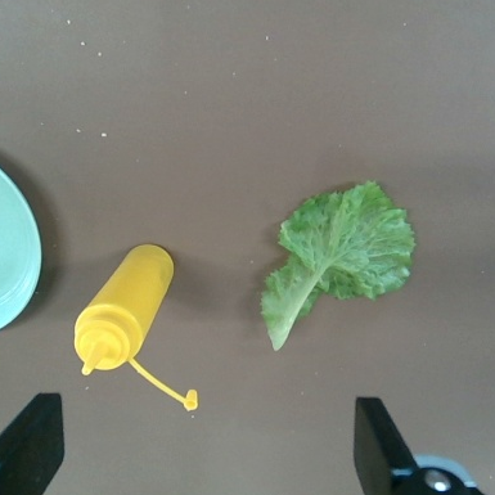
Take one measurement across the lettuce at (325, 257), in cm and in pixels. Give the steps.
Real span ≈ 14.6 cm
Edge pixels: (264, 289), (407, 216)
Span in the image = √((407 − 264)² + (289 − 216)²) = 161 px
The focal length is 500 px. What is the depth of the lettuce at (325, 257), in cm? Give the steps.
Distance from the camera = focal length × real span / span in the image = 500 × 14.6 / 161 = 45.3 cm
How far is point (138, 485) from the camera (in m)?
0.56
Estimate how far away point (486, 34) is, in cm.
40.8
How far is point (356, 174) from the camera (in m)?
0.45
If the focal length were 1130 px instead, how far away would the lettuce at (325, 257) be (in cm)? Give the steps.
Distance from the camera = focal length × real span / span in the image = 1130 × 14.6 / 161 = 102.5 cm
